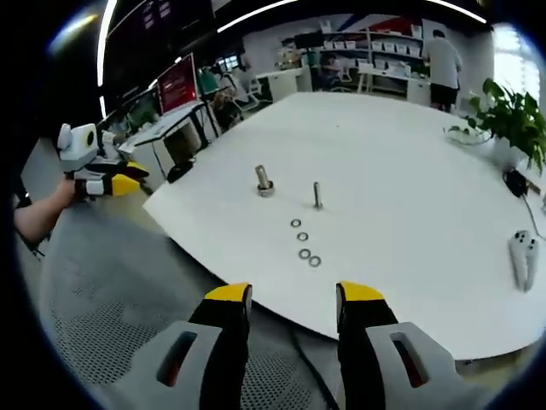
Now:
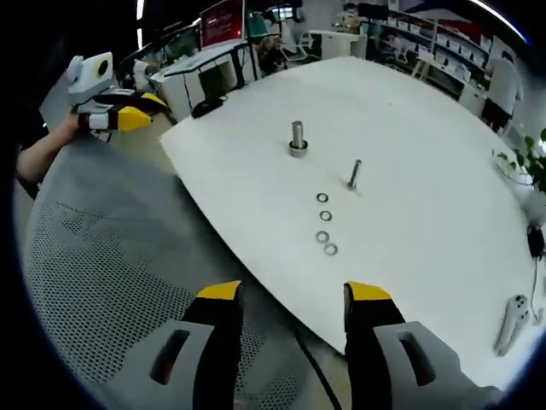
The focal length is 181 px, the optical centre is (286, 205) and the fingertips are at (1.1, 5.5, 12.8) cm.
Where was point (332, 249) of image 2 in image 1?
[316, 260]
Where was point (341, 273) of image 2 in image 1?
[330, 279]
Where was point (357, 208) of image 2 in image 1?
[330, 224]
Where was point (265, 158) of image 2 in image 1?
[240, 204]
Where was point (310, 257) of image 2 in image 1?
[298, 273]
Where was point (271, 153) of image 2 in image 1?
[243, 198]
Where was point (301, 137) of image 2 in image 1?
[266, 179]
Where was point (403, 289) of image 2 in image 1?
[394, 278]
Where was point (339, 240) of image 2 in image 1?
[320, 252]
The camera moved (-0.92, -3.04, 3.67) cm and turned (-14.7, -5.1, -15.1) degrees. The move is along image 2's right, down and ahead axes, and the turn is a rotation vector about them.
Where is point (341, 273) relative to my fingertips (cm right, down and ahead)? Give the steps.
In image 1: (330, 279)
Lens distortion: small
Without the rotation = (330, 279) rotated by (14.7, 5.1, 15.1) degrees = (329, 241)
Shift in y = 241 - 273 = -32 px
Pixels from centre = 241 - 205 = 36 px
Depth = (focal length · move down - pixels from centre · move ahead) / shift = (181 · (-3.04) - 36 · 3.67) / (-32) = (-550.24 - 132.12) / (-32) = -682.36 / (-32) = 21.3 cm
Right of the camera ≈ 7.1 cm
Down from the camera ≈ 8.8 cm
Offset = (right, down, depth) - fingertips = (7.1, 8.8, 21.3) - (1.1, 5.5, 12.8) = (6.0, 3.3, 8.5) cm
Would closing now pinch that exact spot? no
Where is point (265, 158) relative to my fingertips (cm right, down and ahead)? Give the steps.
In image 1: (240, 204)
Lens distortion: too large to triangulate
Estimated depth ≈ 33.3 cm
Right of the camera ≈ -3.9 cm
Down from the camera ≈ -8.8 cm
Offset = (right, down, depth) - fingertips = (-3.9, -8.8, 33.3) - (1.1, 5.5, 12.8) = (-5.0, -14.3, 20.5) cm
Would closing now pinch that exact spot? no
